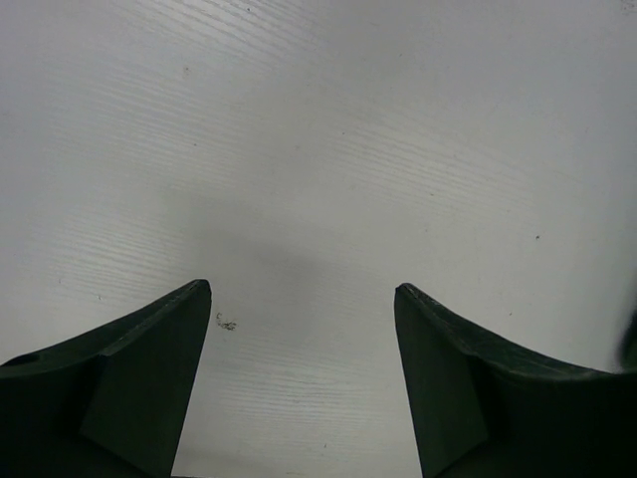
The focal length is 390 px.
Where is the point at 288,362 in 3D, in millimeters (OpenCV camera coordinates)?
(-20, 88, 291)

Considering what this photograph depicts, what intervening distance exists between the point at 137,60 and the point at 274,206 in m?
0.11

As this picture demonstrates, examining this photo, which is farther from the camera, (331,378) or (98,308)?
(331,378)

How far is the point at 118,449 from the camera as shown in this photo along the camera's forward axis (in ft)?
0.27

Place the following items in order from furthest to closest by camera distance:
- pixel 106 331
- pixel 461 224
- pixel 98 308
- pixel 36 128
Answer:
pixel 461 224, pixel 98 308, pixel 36 128, pixel 106 331

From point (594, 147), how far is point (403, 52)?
0.571ft

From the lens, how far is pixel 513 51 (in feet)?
0.84

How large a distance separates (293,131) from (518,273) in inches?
8.48

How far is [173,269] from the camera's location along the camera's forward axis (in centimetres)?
24.9

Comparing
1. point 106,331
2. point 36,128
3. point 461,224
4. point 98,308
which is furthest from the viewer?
point 461,224

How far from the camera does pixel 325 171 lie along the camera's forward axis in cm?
25.2

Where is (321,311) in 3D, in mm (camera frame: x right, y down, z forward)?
(6, 48, 284)

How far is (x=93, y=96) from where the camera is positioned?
210mm

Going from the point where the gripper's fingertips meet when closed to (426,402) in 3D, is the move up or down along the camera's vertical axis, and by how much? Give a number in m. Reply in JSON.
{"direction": "down", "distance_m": 0.027}

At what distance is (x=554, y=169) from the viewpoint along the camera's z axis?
0.29m

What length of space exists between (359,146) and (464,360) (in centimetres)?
19.4

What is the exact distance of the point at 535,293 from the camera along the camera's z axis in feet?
1.07

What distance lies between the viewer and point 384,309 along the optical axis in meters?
0.30

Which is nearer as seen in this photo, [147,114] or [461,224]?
[147,114]

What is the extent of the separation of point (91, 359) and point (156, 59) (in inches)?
7.47

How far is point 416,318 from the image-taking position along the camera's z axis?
0.384 ft

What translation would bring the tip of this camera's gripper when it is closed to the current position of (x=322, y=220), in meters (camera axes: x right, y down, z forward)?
(0.011, -0.034, 0.113)

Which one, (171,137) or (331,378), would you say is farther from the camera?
(331,378)

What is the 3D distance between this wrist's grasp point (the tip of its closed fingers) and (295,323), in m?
0.14

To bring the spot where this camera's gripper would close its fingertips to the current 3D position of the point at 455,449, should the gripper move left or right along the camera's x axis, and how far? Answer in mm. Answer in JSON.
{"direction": "right", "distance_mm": 36}

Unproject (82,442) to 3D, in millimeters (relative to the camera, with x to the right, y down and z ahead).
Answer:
(-42, 36, 70)

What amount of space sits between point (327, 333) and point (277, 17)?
0.21 meters
